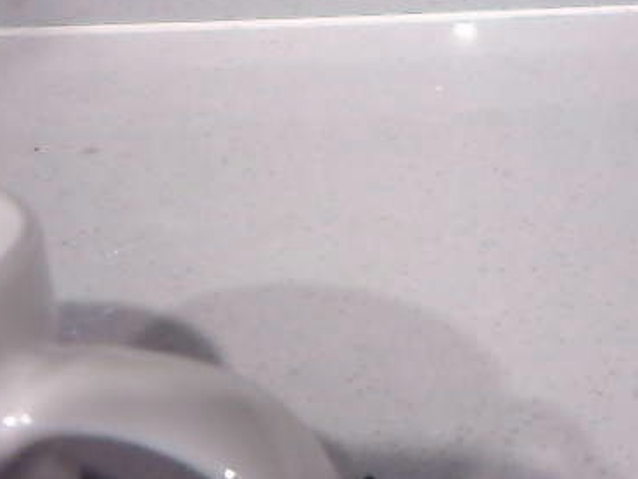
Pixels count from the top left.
Which sits in front relative to the camera, pixel <372, 372> or pixel <554, 4>? Reply in plain English.
Answer: Depth-wise, of pixel <372, 372> and pixel <554, 4>, the nearer is pixel <372, 372>.
Estimate the real-world distance between pixel <363, 182> and pixel <38, 73>. Reply in plain English.
Answer: A straight line from pixel <363, 182> to pixel <38, 73> would be 14.3 centimeters long.
Measure how far pixel <170, 40> and pixel <350, 331> are from each other. Reply in plain English.
Answer: The estimated distance from pixel <350, 331> to pixel <170, 40> is 17.5 centimeters.
Distance to pixel <363, 182> exceeds distance to pixel <350, 331> by how much? Reply in plain English.
Answer: Along the depth axis, pixel <363, 182> lies beyond pixel <350, 331> by 4.8 centimeters.
